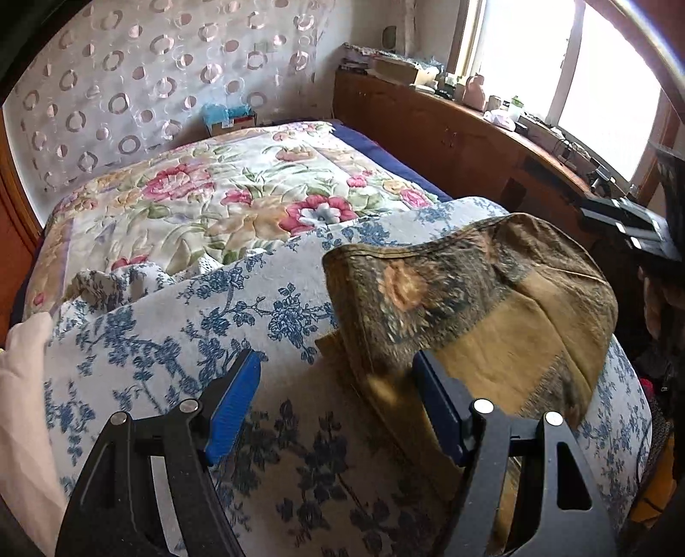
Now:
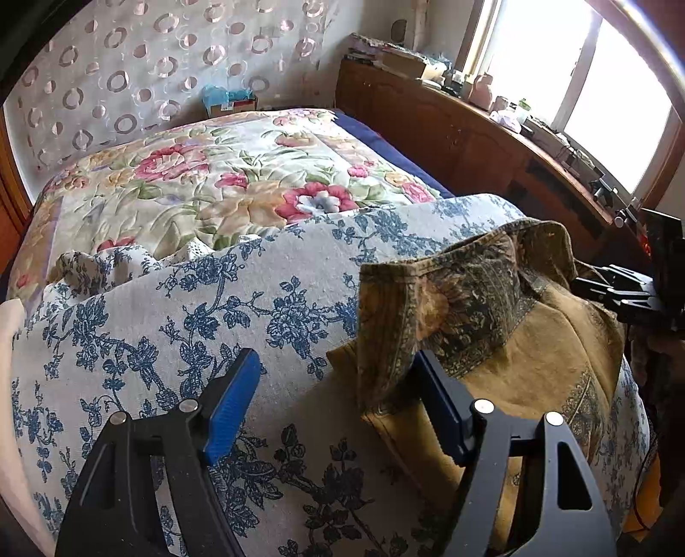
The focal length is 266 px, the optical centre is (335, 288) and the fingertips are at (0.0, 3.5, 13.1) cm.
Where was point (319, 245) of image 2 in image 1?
[310, 256]
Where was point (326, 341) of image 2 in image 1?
[316, 334]
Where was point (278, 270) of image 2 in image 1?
[277, 279]
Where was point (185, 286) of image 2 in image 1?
[200, 295]
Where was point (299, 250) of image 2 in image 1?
[294, 261]
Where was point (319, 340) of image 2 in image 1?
[310, 333]
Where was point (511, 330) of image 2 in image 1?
[488, 309]
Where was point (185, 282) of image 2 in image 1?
[200, 292]
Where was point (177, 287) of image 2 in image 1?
[194, 296]
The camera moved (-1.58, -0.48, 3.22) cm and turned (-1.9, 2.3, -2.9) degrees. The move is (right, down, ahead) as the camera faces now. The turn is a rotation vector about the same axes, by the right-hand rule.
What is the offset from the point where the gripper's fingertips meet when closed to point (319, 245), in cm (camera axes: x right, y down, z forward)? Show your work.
Same point in image 1: (310, 256)
Lens distortion: small
Corrected for the turn = (310, 256) rotated by (1.9, -2.3, 2.9) degrees = (301, 245)
Shift in x = 301 - 319 = -18 px
Pixels from centre = 301 - 335 = -34 px
Depth = (focal length * move right - pixels from centre * move ahead) / shift = (266 * (-1.58) - (-34) * 3.22) / (-18) = (-420.28 - (-109.48)) / (-18) = -310.8 / (-18) = 17.3 cm
Right of the camera = (x - centre x) * depth / focal length = (319 - 335) * 17.3 / 266 = -1.0 cm
Down from the camera = (y - centre y) * depth / focal length = (245 - 288) * 17.3 / 266 = -2.8 cm
From the fingertips = (right, down, depth) - fingertips = (-1.0, -2.8, 17.3) - (0.0, 3.5, 13.1) = (-1.0, -6.3, 4.2) cm
If I closed now, would that point be between the fingertips? no
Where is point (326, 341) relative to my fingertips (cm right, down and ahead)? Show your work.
Same point in image 1: (316, 334)
Lens distortion: small
Corrected for the turn = (316, 334) rotated by (1.9, -2.3, 2.9) degrees = (303, 324)
Shift in x = 303 - 326 = -23 px
Pixels from centre = 303 - 335 = -32 px
Depth = (focal length * move right - pixels from centre * move ahead) / shift = (266 * (-1.58) - (-32) * 3.22) / (-23) = (-420.28 - (-103.04)) / (-23) = -317.24 / (-23) = 13.8 cm
Right of the camera = (x - centre x) * depth / focal length = (326 - 335) * 13.8 / 266 = -0.5 cm
Down from the camera = (y - centre y) * depth / focal length = (341 - 288) * 13.8 / 266 = 2.7 cm
From the fingertips = (right, down, depth) - fingertips = (-0.5, 2.7, 13.8) - (0.0, 3.5, 13.1) = (-0.5, -0.8, 0.7) cm
If I closed now, would that point be between the fingertips? maybe
